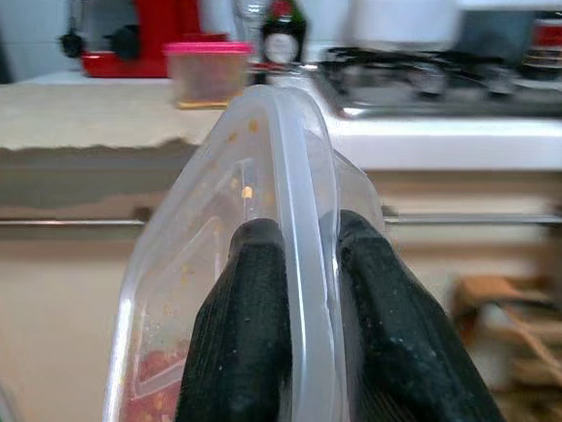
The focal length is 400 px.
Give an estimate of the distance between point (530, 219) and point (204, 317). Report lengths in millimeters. I'd say 447 mm.
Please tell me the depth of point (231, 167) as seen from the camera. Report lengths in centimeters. Around 15.9 cm.
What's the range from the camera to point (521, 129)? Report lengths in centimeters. It's 39.3 cm away.
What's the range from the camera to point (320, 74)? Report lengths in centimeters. That's 62.6 cm.
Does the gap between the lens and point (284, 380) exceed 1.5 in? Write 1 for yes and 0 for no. 1
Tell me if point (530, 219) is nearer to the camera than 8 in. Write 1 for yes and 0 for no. 0
